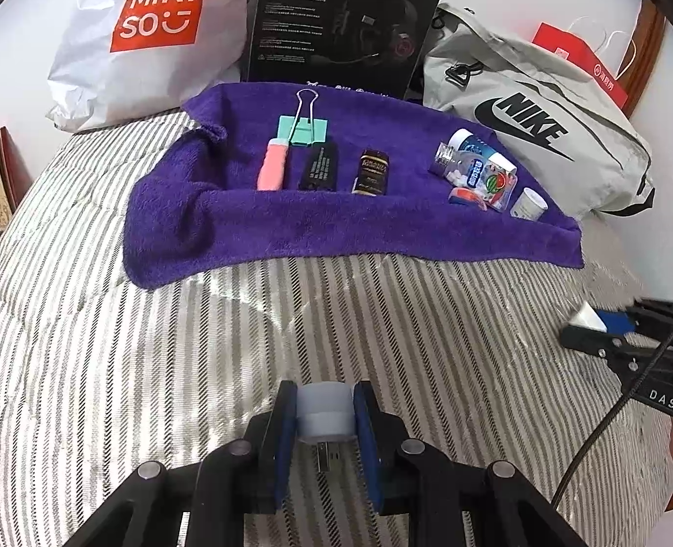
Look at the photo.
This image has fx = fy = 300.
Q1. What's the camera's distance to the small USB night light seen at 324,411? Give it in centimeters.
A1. Roughly 9.8 centimeters.

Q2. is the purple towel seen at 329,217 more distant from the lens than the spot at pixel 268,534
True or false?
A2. true

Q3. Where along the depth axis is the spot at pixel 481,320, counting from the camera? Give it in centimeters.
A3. 17.4 centimeters.

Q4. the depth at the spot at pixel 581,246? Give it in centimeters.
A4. 24.2 centimeters, roughly.

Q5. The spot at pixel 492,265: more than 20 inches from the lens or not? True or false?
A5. false

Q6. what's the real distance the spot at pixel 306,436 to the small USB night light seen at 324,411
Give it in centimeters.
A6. Around 1.1 centimeters, point to point.

